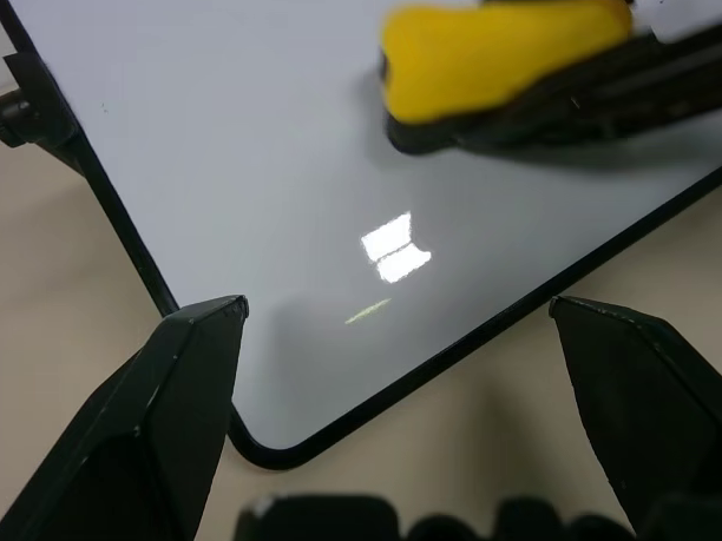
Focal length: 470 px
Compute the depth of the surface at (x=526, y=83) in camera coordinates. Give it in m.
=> ~0.12m
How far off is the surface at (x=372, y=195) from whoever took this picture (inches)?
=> ~6in
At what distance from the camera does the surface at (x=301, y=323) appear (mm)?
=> ~127mm
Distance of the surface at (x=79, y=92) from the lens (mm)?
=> ~139mm
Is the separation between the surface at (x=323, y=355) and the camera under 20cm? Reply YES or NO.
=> YES
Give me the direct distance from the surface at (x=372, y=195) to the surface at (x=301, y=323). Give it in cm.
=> ~4cm
